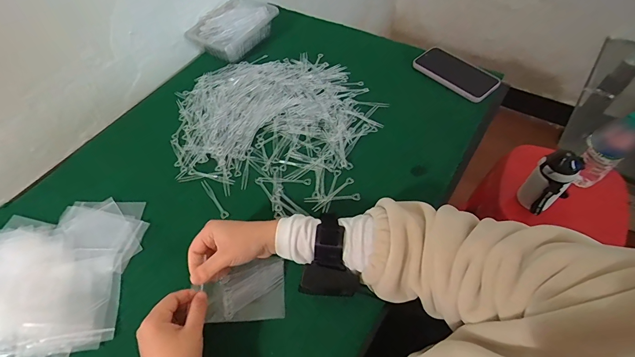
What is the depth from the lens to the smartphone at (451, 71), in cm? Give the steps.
Edge pixels: (420, 54), (490, 93)
True span parallel to the image plane ≈ 16.2 cm
Span in pixels = √((490 - 420)² + (93 - 54)²) = 80 px
Focal length ≈ 340 px
Distance = focal length · true span / span in pixels = 340 · 16.2 / 80 = 68.8 cm
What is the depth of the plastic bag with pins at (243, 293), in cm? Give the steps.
Edge pixels: (191, 287), (284, 287)
True span parallel to the image plane ≈ 12.1 cm
Span in pixels = 284 - 191 = 93 px
Distance = focal length · true span / span in pixels = 340 · 12.1 / 93 = 44.2 cm
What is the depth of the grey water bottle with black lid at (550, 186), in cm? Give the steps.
Edge pixels: (573, 152), (530, 212)
True span parallel to the image plane ≈ 16.8 cm
Span in pixels = √((573 - 530)² + (212 - 152)²) = 74 px
Distance = focal length · true span / span in pixels = 340 · 16.8 / 74 = 77.2 cm
